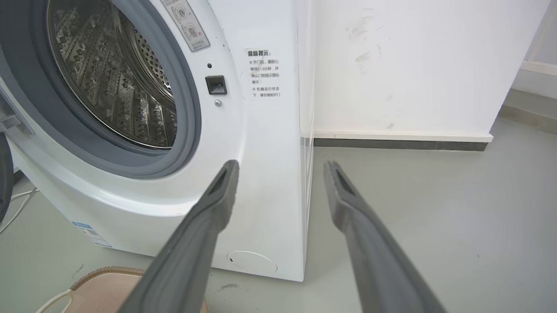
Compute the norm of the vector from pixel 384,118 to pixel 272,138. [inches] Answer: ~28.1 inches
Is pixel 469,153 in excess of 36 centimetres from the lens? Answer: Yes
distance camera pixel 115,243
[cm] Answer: ~55.9 centimetres
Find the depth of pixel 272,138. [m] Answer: ~0.260 metres
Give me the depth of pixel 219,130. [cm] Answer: ~29.2 centimetres
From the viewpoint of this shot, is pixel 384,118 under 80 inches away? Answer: Yes
